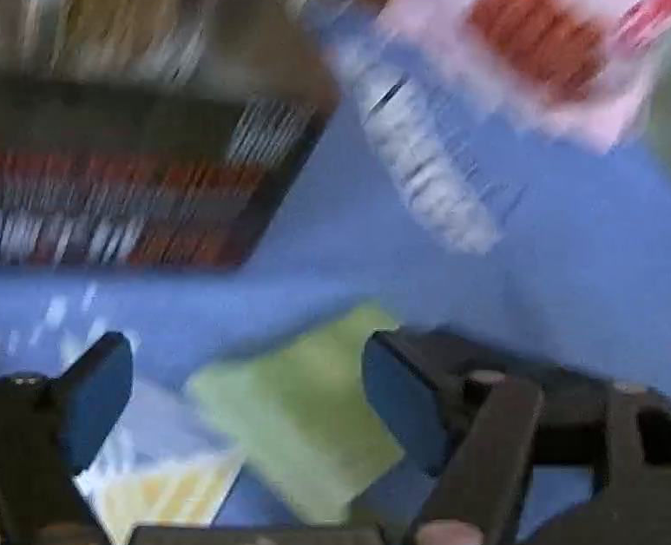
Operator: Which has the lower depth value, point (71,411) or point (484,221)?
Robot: Point (71,411).
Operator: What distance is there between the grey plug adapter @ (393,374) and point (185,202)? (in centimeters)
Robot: Not found.
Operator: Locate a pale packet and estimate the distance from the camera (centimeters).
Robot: (163,457), 18.9 cm
